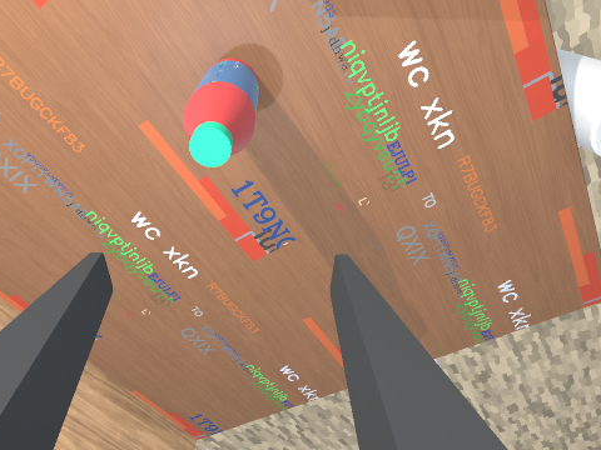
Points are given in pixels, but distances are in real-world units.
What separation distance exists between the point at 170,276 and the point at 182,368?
0.715 ft

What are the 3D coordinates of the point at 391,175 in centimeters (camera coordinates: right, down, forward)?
(11.0, -6.1, 48.8)

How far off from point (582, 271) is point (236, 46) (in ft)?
1.869

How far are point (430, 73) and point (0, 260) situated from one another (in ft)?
2.039

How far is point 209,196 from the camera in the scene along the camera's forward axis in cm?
48.6

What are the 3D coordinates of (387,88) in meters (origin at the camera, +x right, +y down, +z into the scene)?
(0.093, -0.149, 0.428)

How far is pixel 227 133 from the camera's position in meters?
0.270

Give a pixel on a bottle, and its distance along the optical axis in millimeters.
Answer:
[222,111], 284 millimeters

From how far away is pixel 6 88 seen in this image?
394 mm

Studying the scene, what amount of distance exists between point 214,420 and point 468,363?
5.363ft

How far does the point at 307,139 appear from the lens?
453mm

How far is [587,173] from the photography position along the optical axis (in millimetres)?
1454

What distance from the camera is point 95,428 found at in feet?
2.049

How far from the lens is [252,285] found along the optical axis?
57.5 cm

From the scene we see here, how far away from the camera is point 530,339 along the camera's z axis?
6.369 ft
